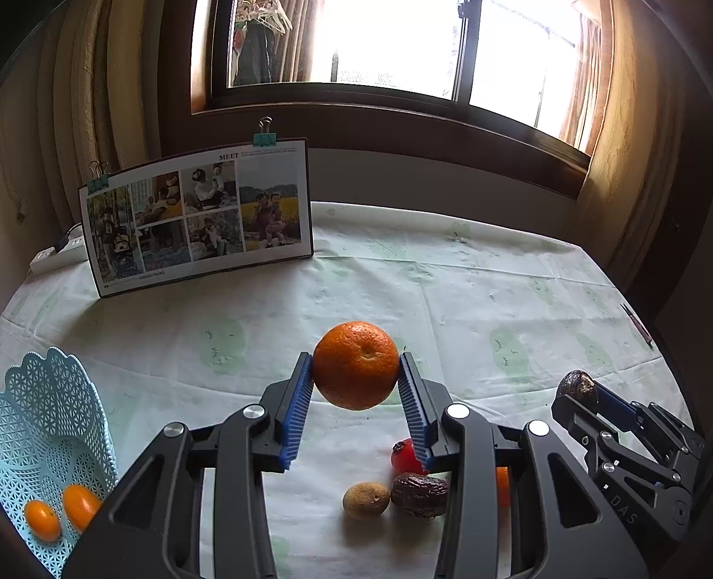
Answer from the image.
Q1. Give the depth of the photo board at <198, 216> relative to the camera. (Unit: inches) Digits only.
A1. 10.2

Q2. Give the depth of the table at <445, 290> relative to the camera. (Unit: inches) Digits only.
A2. 11.9

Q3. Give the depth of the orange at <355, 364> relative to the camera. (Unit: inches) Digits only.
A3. 4.1

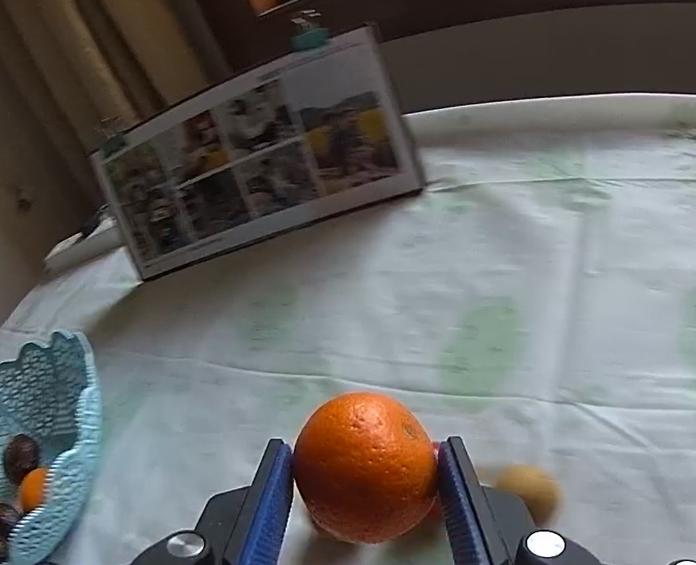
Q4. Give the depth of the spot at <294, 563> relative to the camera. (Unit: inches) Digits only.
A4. 7.2

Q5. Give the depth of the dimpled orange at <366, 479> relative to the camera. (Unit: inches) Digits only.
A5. 4.1

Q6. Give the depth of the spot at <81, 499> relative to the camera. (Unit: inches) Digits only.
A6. 9.1

